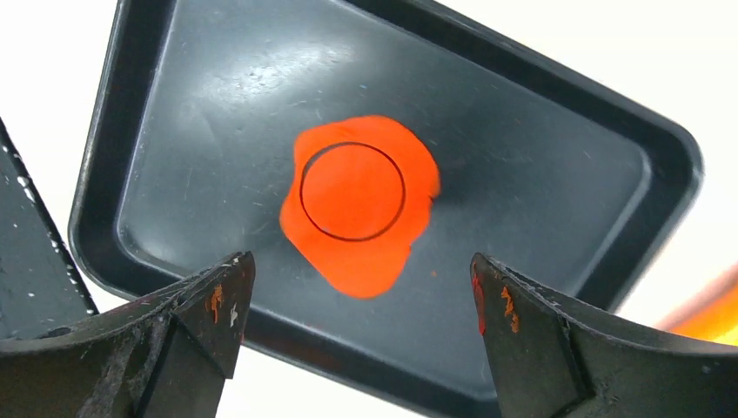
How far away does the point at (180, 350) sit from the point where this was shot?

93 millimetres

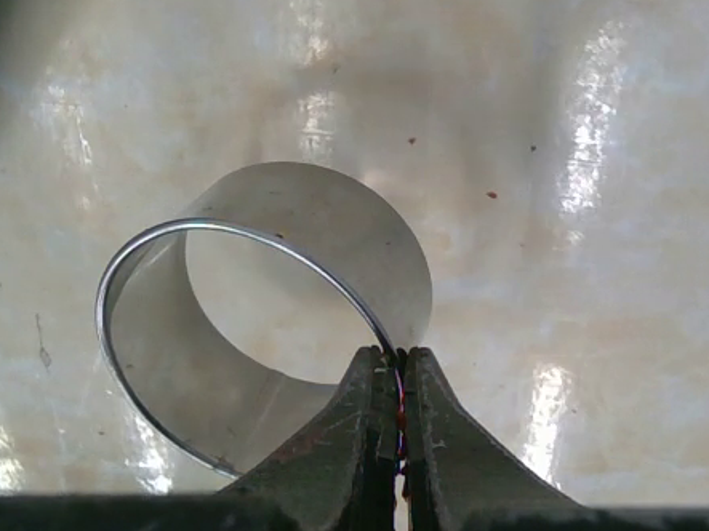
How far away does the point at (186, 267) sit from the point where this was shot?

218 millimetres

